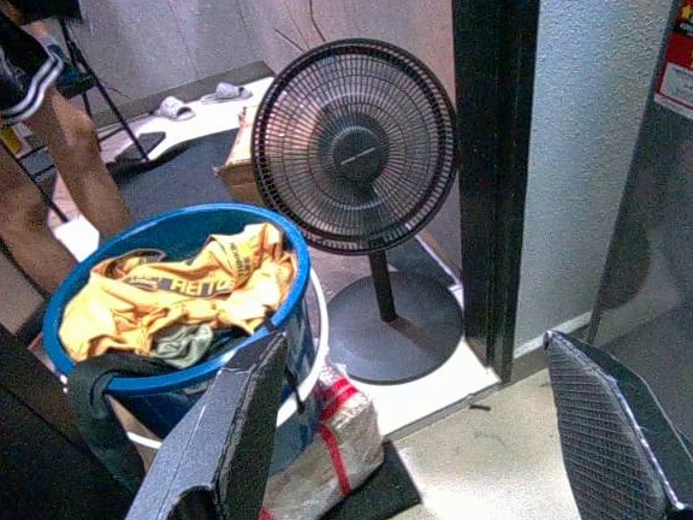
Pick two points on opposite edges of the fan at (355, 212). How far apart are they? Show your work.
Real span ≈ 61.2 cm
Edge pixels: (350, 40), (361, 379)
Span in the image = √((361 − 350)² + (379 − 40)²) = 339 px
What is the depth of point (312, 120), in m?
0.739
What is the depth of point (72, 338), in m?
0.506
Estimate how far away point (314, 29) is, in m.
1.420
